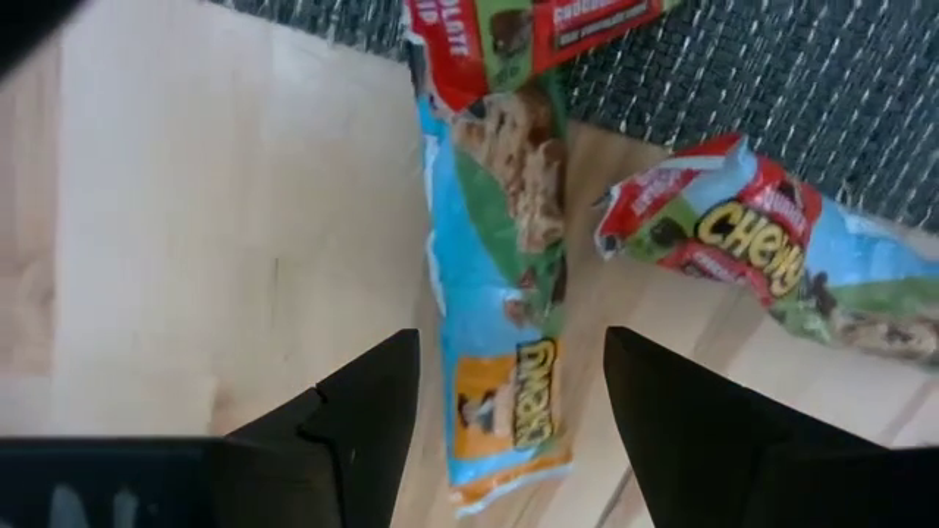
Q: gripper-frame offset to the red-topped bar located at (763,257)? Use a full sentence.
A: My fingers reach the red-topped bar located at (763,257) once I move 0.05m right, 0.02m up and 0.00m forward.
